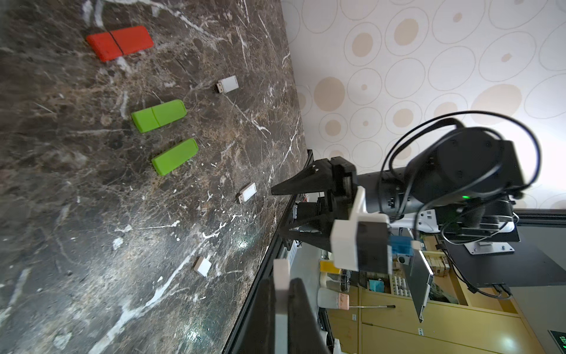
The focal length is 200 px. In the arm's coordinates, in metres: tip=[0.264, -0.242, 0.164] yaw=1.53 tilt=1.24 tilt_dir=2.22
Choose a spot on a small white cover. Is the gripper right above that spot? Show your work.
Small white cover: pixel (281, 271)
Going straight down, the gripper lands at: (102, 260)
Gap right in the picture ≈ -0.003 m
Gap up in the picture ≈ 0.008 m (measured in the arm's xy plane; from this camera angle, the point appears below the landing spot)
Picture right, in the arm's axes = (cos(yaw), sin(yaw)) = (cos(1.53), sin(1.53)) = (0.041, 0.999)
Picture up, in the arm's axes = (-sin(yaw), cos(yaw)) = (-0.999, 0.041)
Move = gap right × picture right + gap up × picture up = -0.003 × (0.041, 0.999) + 0.008 × (-0.999, 0.041) = (-0.008, -0.003) m
New position = tip + move = (0.264, -0.242) + (-0.008, -0.003) = (0.256, -0.245) m
Length of the move = √((-0.008)² + (-0.003)²) = 0.009 m
Lined up (within 0.02 m)? 0.009 < 0.02, so yes
